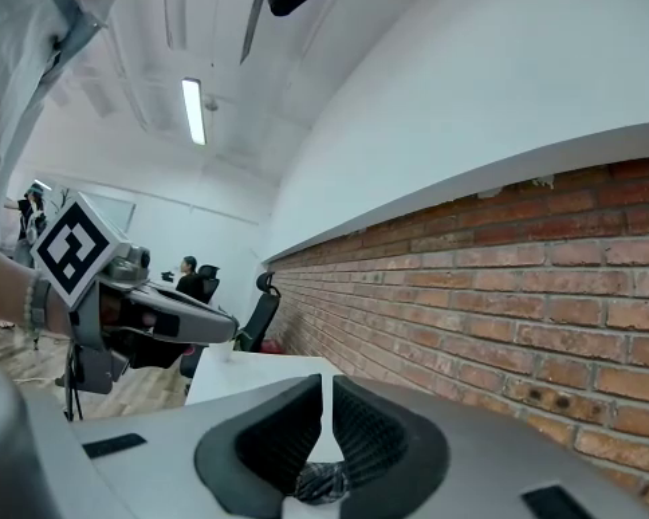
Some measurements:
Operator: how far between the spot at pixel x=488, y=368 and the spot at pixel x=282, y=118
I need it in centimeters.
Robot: About 319.9 centimeters.
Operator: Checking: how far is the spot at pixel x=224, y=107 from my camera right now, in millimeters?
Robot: The spot at pixel x=224, y=107 sits about 2321 millimeters away.
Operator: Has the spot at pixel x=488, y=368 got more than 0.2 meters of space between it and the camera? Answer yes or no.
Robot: Yes.
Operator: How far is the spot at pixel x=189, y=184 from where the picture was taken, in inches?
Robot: The depth is 135.3 inches.
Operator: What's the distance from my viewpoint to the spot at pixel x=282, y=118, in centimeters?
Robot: 247.1 centimeters from the camera.
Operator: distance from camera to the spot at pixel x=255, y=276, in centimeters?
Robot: Close to 390.4 centimeters.
